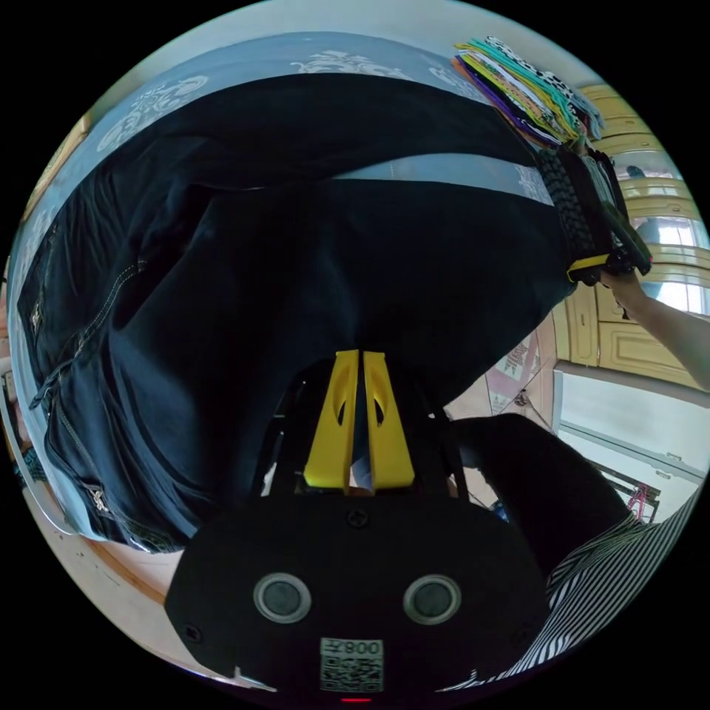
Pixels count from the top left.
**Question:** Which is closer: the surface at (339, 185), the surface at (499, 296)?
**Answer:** That would be the surface at (339, 185).

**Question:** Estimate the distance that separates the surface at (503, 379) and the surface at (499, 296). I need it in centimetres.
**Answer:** Estimated: 129.7cm.

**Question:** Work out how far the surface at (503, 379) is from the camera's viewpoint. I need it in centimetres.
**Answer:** 128.0cm or so.

